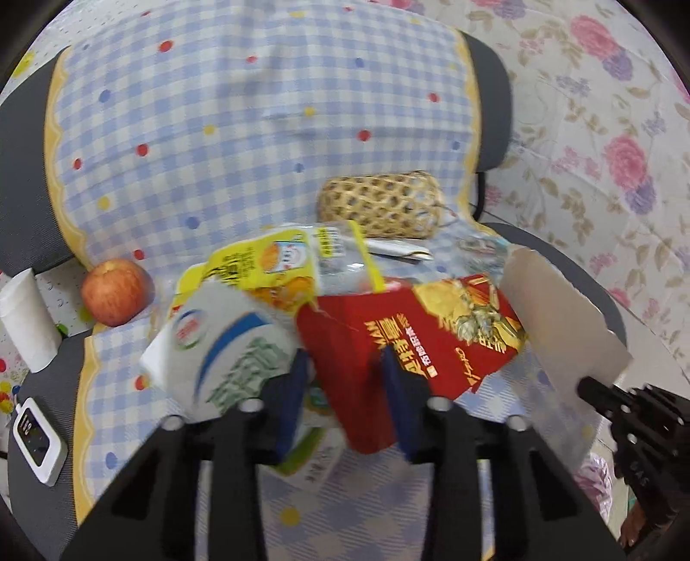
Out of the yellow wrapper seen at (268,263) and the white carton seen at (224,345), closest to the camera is the white carton.
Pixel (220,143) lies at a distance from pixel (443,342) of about 26.0 centimetres.
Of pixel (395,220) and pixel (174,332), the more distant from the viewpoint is pixel (395,220).
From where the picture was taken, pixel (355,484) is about 12.0 centimetres away.
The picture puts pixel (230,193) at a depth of 24.9 centimetres.
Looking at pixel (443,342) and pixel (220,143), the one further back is pixel (220,143).
